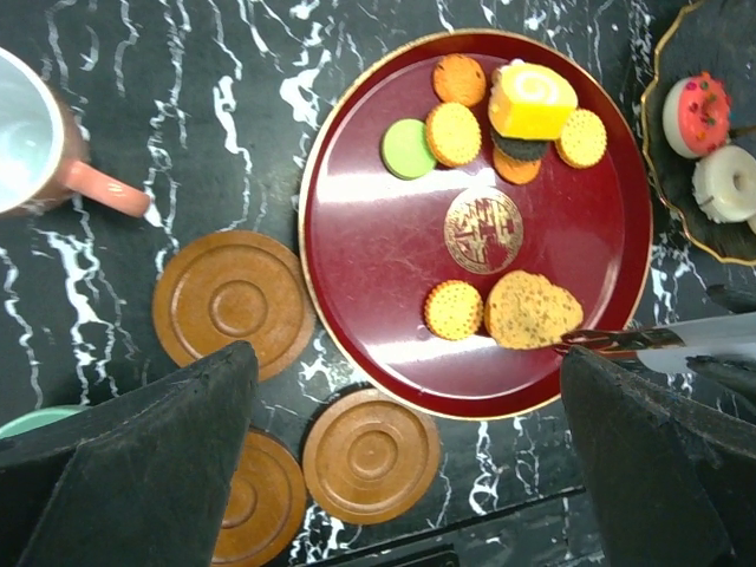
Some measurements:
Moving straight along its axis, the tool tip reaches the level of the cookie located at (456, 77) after 29 cm.
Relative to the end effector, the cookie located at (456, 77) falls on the right.
